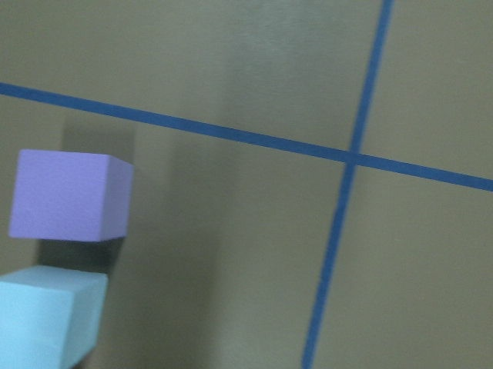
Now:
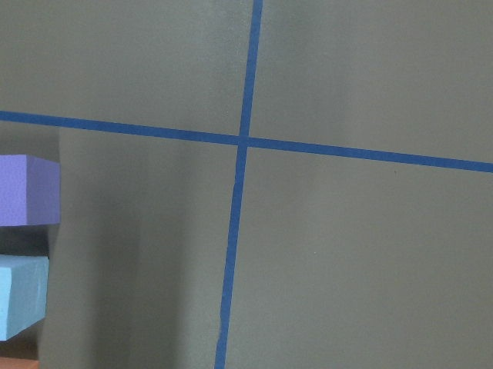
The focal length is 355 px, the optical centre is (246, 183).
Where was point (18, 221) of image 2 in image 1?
[89, 236]
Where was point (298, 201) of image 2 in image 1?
[412, 237]
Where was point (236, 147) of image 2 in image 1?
[343, 164]
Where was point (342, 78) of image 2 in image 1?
[475, 93]
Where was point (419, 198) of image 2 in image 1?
out of view
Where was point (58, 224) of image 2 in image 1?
[122, 238]
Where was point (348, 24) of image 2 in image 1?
[487, 29]
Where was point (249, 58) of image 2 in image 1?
[366, 59]
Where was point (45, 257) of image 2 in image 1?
[106, 276]
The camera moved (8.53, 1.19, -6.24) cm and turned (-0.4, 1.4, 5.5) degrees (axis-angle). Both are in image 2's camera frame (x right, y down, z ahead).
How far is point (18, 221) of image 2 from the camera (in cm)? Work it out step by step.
Match in image 1: (89, 236)
Lens distortion: small
Without the rotation = (89, 236) rotated by (0.4, -1.4, -5.5) degrees = (84, 249)
Parallax in x = 84 - 18 = 66 px
Pixels from centre = 84 - 246 = -162 px
Depth = (focal length * move right - pixels from centre * move ahead) / parallax = (355 * 8.53 - (-162) * (-6.24)) / 66 = (3028.15 - 1010.88) / 66 = 2017.27 / 66 = 30.6 cm
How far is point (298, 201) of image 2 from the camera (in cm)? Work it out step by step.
Match in image 1: (412, 237)
Lens distortion: small
Without the rotation = (412, 237) rotated by (0.4, -1.4, -5.5) degrees = (406, 218)
Parallax in x = 406 - 298 = 108 px
Pixels from centre = 406 - 246 = 160 px
Depth = (focal length * move right - pixels from centre * move ahead) / parallax = (355 * 8.53 - 160 * (-6.24)) / 108 = (3028.15 - (-998.4)) / 108 = 4026.55 / 108 = 37.3 cm
